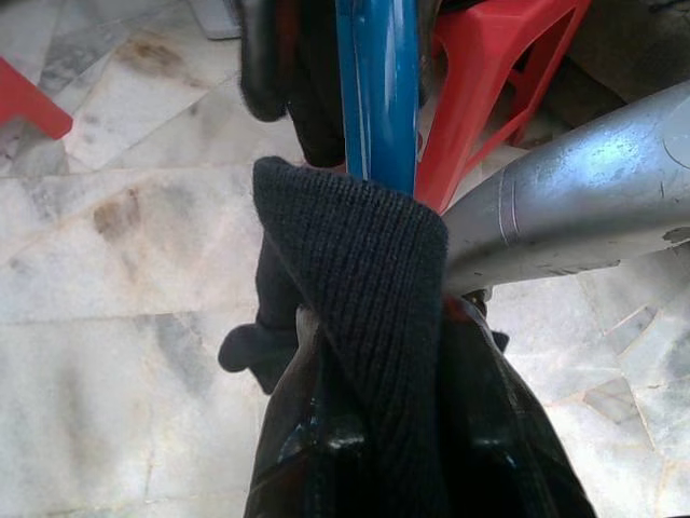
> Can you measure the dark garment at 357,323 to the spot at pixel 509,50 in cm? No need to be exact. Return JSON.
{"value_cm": 60}
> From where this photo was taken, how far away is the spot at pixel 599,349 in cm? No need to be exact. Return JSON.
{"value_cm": 81}
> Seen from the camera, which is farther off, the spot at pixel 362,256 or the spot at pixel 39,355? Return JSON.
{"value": "spot at pixel 39,355"}
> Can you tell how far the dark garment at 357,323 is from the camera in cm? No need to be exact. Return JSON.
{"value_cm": 6}
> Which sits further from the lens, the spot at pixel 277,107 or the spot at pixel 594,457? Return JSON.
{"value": "spot at pixel 594,457"}
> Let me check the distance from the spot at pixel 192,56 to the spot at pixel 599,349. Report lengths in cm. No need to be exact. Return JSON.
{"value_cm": 105}
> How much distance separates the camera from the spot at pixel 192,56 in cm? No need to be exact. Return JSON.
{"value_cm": 100}
